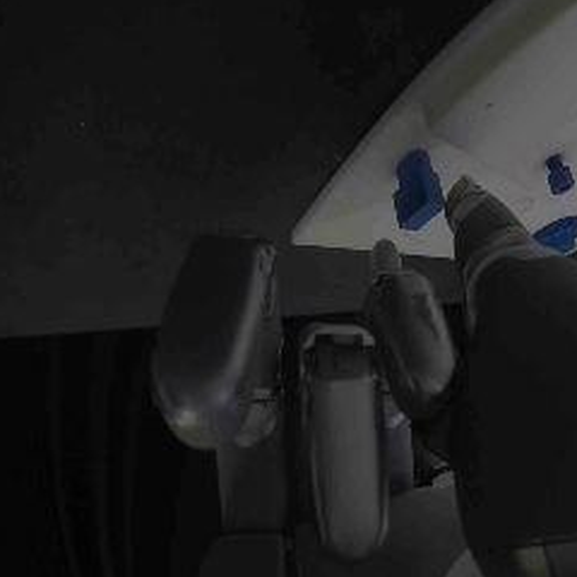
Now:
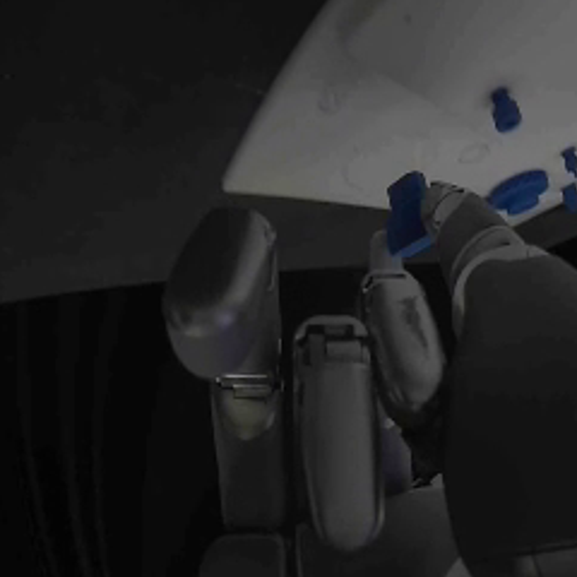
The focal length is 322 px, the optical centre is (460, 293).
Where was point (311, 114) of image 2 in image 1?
[384, 178]
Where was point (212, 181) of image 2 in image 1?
[278, 232]
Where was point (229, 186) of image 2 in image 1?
[298, 239]
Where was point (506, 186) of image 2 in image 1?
[546, 232]
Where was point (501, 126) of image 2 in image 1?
[556, 190]
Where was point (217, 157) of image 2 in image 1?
[289, 213]
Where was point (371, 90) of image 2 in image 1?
[440, 157]
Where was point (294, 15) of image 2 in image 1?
[379, 93]
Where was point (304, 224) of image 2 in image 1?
[358, 272]
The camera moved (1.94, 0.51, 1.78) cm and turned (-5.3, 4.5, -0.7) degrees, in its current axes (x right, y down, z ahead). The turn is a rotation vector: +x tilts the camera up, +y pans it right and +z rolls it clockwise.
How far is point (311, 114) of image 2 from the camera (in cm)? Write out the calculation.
In image 1: (384, 178)
Lens distortion: too large to triangulate
Estimated depth ≈ 13.2 cm
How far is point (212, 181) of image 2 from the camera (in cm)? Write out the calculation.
In image 1: (278, 232)
Lens distortion: too large to triangulate
Estimated depth ≈ 14.7 cm
